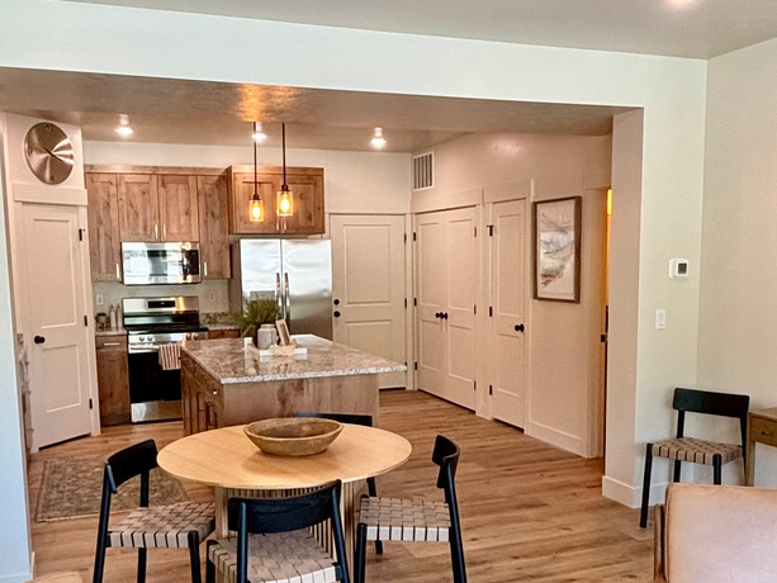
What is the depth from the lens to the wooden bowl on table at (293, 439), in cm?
296.9
